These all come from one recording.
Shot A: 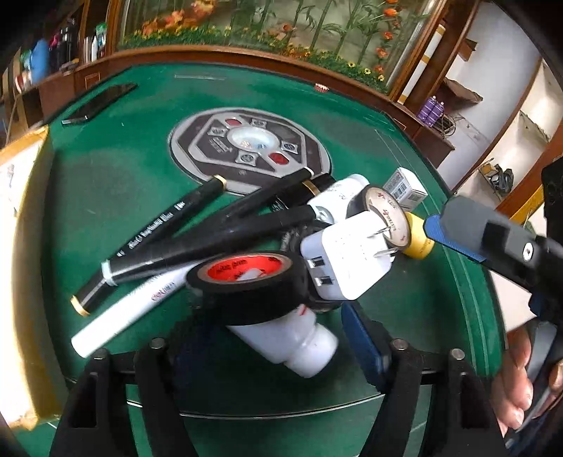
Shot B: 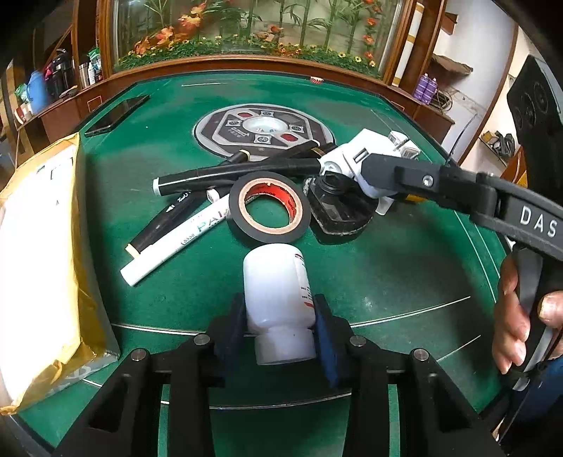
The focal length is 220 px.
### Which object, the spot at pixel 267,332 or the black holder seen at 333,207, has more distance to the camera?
the black holder seen at 333,207

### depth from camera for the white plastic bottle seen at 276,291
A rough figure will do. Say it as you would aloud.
ten centimetres

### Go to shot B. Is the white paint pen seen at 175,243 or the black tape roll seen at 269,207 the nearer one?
the white paint pen

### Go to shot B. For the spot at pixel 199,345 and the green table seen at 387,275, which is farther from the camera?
the green table seen at 387,275

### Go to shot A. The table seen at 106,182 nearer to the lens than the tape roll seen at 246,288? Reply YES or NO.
NO

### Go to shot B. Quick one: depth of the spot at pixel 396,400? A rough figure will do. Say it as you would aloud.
ten centimetres

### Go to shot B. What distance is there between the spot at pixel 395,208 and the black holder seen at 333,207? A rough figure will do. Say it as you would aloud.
nine centimetres

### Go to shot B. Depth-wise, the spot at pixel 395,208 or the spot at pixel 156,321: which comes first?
the spot at pixel 156,321

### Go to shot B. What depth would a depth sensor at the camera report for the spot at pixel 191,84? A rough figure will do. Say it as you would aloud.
thirty-eight centimetres

